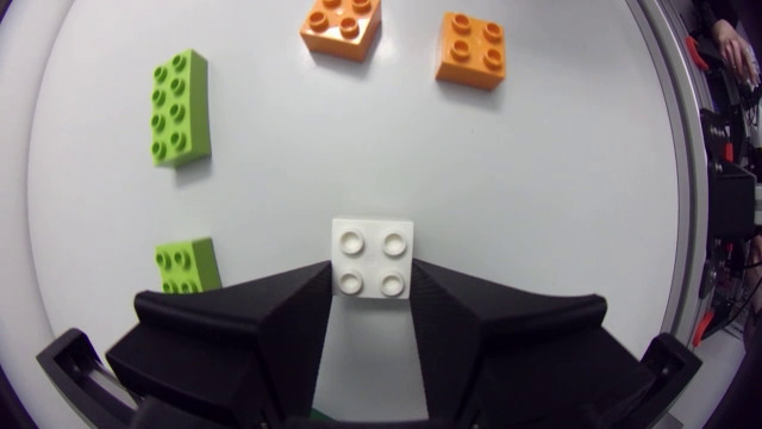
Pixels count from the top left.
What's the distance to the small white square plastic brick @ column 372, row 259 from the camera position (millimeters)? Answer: 112 millimeters
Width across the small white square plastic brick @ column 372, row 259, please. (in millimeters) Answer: 34 millimeters
